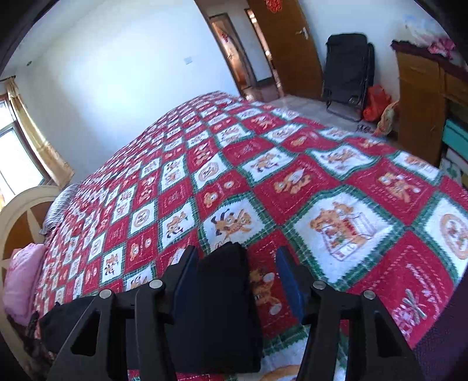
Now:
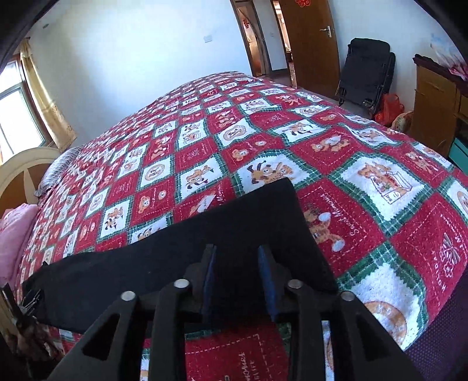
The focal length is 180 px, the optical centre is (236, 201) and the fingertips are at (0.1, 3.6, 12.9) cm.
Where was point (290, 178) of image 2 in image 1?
[247, 230]
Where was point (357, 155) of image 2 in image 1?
[314, 198]
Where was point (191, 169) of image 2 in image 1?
[171, 215]
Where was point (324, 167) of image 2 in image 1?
[279, 215]
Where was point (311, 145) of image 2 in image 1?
[274, 184]
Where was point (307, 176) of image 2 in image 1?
[262, 228]
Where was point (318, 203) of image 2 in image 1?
[266, 261]
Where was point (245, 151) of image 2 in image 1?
[215, 195]
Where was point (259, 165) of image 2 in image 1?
[222, 215]
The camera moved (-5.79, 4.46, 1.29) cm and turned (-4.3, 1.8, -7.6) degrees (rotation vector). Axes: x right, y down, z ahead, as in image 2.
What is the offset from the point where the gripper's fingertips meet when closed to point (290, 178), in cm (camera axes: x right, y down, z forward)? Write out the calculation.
In image 1: (247, 230)
Lens distortion: small
Corrected for the turn = (247, 230) rotated by (4.3, -1.8, 7.6) degrees = (238, 217)
Disparity in x = 238 - 290 = -52 px
Pixels from centre = 238 - 236 = 2 px
Depth = (focal length * move right - pixels from centre * move ahead) / disparity = (180 * (-5.79) - 2 * 1.29) / (-52) = (-1042.2 - 2.58) / (-52) = -1044.78 / (-52) = 20.1 cm
Right of the camera ≈ 6.2 cm
Down from the camera ≈ -2.7 cm
From the fingertips = (right, down, depth) - fingertips = (6.2, -2.7, 20.1) - (0.1, 3.6, 12.9) = (6.1, -6.3, 7.2) cm
If I closed now, would that point be between the fingertips? no
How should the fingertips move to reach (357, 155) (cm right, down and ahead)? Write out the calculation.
In image 1: (314, 198)
Lens distortion: too large to triangulate
Estimated depth ≈ 16.3 cm
Right of the camera ≈ 13.5 cm
Down from the camera ≈ -5.2 cm
From the fingertips = (right, down, depth) - fingertips = (13.5, -5.2, 16.3) - (0.1, 3.6, 12.9) = (13.4, -8.8, 3.4) cm
If I closed now, would that point be between the fingertips? no
